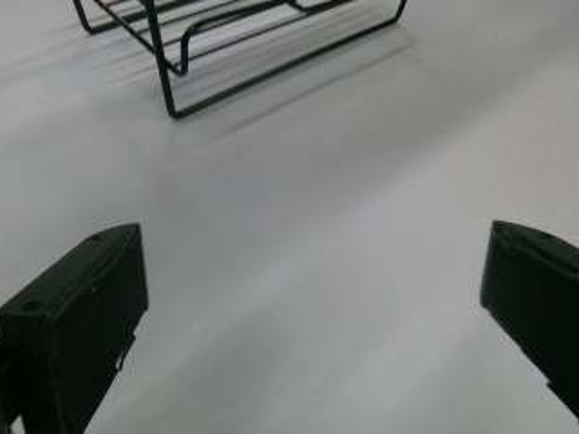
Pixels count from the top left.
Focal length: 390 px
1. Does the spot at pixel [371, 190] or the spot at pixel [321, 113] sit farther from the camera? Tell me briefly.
the spot at pixel [321, 113]
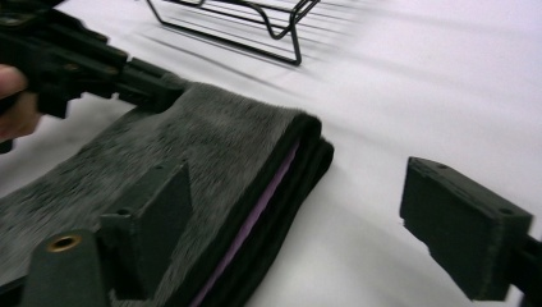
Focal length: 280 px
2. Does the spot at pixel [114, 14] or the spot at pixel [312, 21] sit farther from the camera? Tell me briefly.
the spot at pixel [114, 14]
